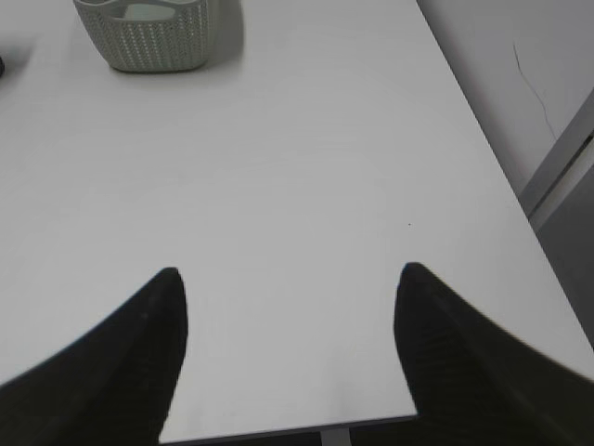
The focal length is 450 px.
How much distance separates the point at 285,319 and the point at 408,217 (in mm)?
149

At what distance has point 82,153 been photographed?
451mm

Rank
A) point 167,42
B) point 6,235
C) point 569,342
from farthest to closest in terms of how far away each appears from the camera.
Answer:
point 167,42
point 6,235
point 569,342

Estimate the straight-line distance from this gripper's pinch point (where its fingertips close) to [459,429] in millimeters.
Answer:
51

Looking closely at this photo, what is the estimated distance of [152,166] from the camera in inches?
17.49

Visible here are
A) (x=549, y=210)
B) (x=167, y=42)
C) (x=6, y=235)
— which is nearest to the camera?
(x=6, y=235)

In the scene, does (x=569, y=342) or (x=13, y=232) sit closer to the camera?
(x=569, y=342)

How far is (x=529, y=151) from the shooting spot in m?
0.478

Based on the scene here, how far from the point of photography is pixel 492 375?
72 mm

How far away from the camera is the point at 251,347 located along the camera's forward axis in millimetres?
338

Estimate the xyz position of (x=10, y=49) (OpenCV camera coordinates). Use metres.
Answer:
(-0.343, -0.186, 0.546)

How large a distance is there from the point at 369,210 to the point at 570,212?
17.7 cm

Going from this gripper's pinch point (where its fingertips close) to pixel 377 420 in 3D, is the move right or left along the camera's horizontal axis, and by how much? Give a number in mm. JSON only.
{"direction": "right", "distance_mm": 55}

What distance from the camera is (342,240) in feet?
1.307

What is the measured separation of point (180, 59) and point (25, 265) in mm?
269

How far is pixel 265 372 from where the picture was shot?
32.7 centimetres

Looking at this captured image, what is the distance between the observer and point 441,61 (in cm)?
56.1

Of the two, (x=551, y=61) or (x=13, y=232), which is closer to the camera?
(x=13, y=232)

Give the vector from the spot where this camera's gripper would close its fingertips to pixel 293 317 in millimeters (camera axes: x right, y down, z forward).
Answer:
(-3, 61, 233)

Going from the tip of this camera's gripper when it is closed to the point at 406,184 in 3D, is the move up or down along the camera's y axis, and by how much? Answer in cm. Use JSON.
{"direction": "up", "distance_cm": 4.6}

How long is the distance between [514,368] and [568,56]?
0.437 meters

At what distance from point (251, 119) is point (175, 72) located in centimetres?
11.8

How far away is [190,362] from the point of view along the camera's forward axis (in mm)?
330

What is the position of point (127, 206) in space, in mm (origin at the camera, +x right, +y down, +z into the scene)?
(-155, 0, 414)

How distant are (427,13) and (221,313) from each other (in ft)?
1.786

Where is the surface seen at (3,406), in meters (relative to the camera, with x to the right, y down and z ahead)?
(-0.042, 0.028, 0.064)

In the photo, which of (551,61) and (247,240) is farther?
(551,61)
